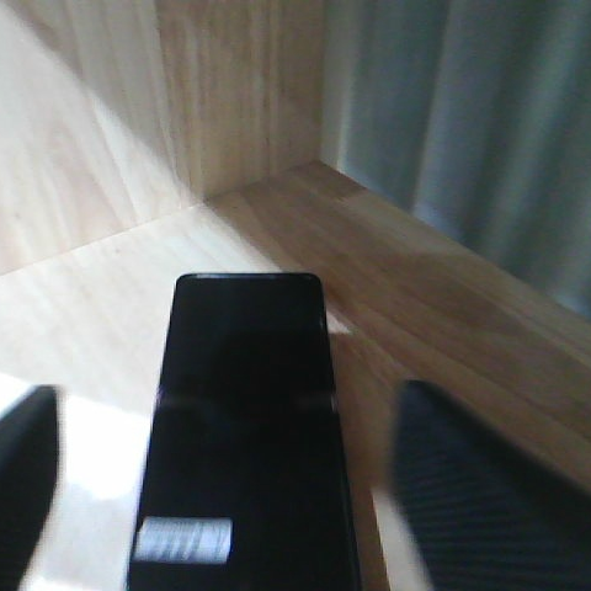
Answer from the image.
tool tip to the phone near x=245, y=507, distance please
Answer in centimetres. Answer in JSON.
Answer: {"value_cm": 11}
